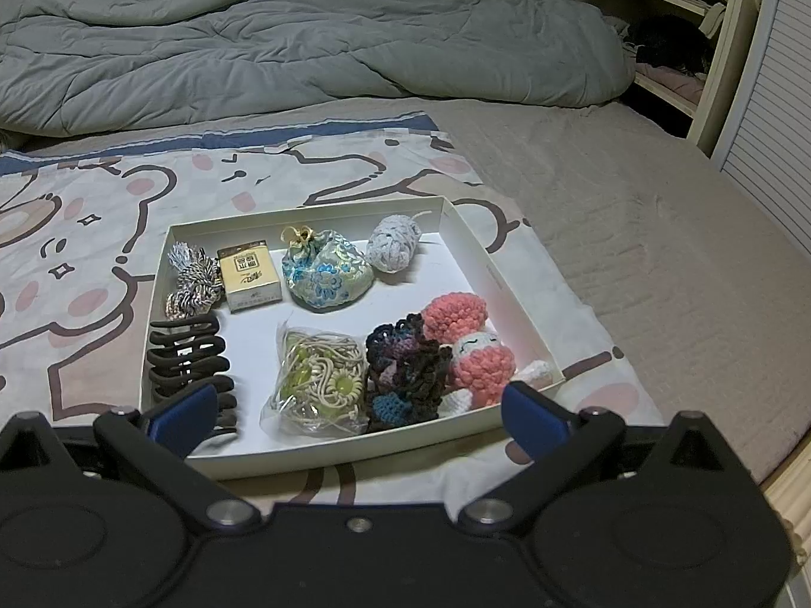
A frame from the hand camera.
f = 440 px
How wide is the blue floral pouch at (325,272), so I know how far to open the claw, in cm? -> Best guess: 8.9 centimetres.
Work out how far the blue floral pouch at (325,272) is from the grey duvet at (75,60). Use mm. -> Straight line: 793 millimetres.
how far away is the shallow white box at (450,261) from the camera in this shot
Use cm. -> The camera is 49.1 centimetres from the shallow white box at (450,261).
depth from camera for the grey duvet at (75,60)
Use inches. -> Depth: 28.0 inches.
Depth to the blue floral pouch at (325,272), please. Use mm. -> The camera is 418 millimetres from the blue floral pouch at (325,272).
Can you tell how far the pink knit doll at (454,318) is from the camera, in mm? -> The depth is 370 millimetres.
